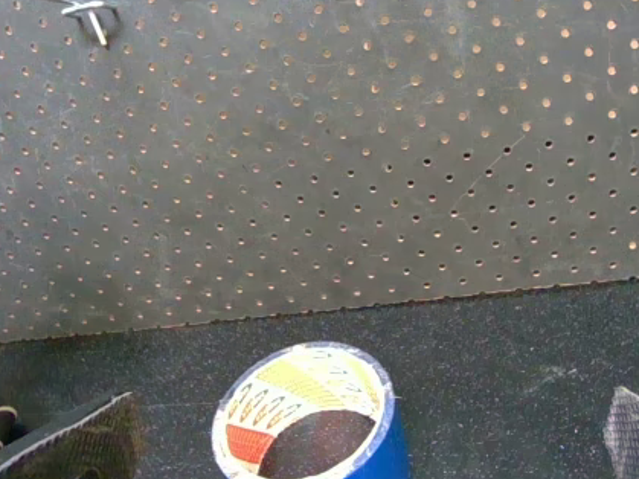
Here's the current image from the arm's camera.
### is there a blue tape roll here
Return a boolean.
true

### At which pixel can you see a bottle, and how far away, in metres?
not in frame

